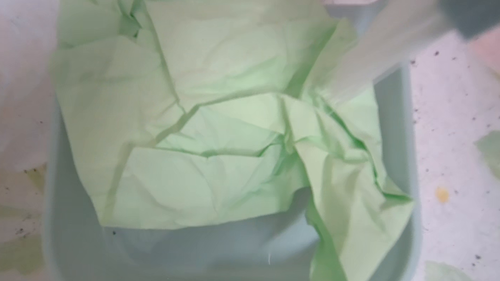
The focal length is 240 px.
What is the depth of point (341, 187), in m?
0.070
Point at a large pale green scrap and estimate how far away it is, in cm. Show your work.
Location: (213, 125)
Edge pixels: (68, 139), (381, 139)
Size in pixels = 381 - 68 = 313 px
Actual size ≈ 10.2 cm
Distance = focal length · actual size / size in pixels = 240 · 10.2 / 313 = 7.8 cm
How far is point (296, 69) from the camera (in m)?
0.083
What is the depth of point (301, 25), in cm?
8.3
